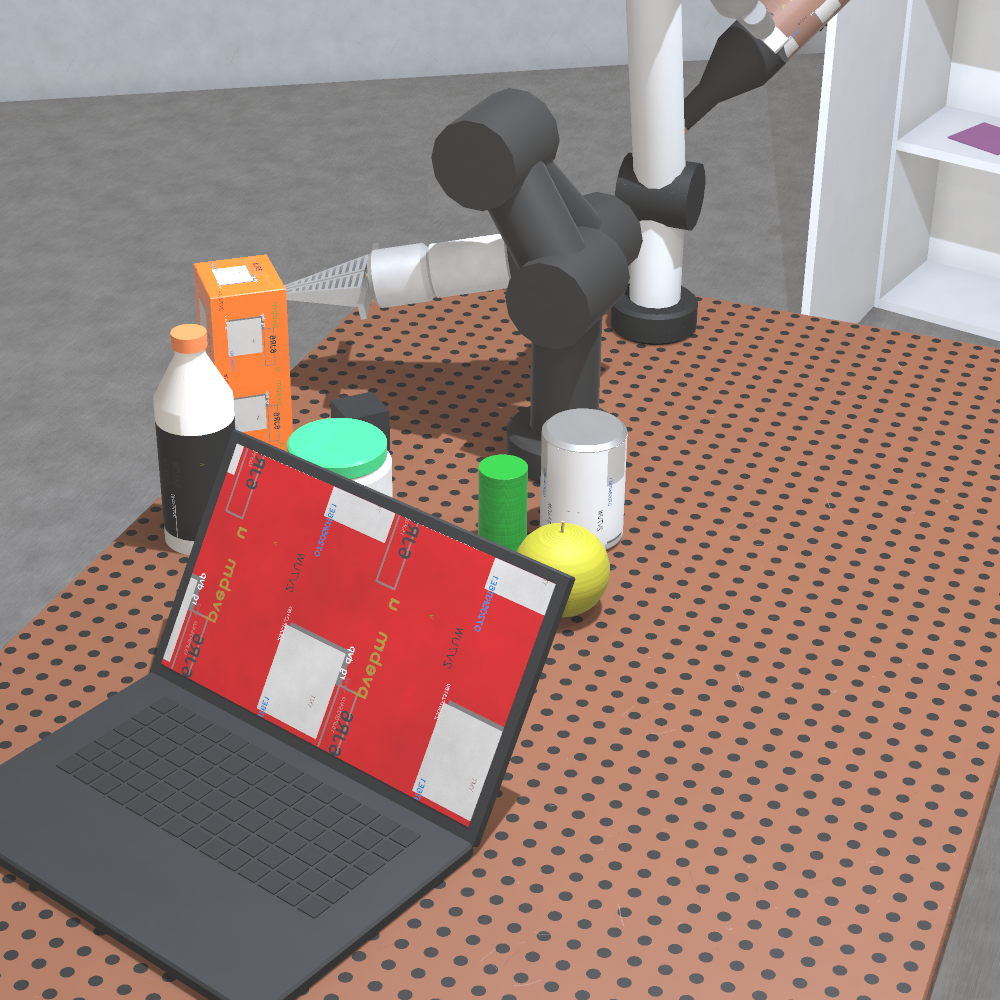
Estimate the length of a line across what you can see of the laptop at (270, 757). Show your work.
Real span ≈ 37.7 cm
Edge pixels: (142, 956), (427, 513)
Span in pixels = √((427 − 142)² + (956 − 513)²) = 527 px
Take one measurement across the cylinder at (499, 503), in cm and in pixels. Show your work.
Real span ≈ 4.1 cm
Edge pixels: (478, 503), (526, 503)
Span in pixels = 526 − 478 = 48 px
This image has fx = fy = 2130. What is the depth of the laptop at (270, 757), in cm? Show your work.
Distance from the camera = focal length × real span ÷ span in pixels = 2130 × 37.7 ÷ 527 = 152.4 cm
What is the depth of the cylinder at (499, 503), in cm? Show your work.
Distance from the camera = focal length × real span ÷ span in pixels = 2130 × 4.1 ÷ 48 = 181.9 cm
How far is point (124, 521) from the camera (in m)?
3.079
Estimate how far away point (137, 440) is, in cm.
328.2
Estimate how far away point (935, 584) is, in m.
1.832
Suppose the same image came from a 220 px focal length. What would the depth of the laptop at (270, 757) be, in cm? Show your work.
Distance from the camera = focal length × real span ÷ span in pixels = 220 × 37.7 ÷ 527 = 15.7 cm
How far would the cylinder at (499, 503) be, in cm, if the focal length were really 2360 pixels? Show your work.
Distance from the camera = focal length × real span ÷ span in pixels = 2360 × 4.1 ÷ 48 = 201.6 cm
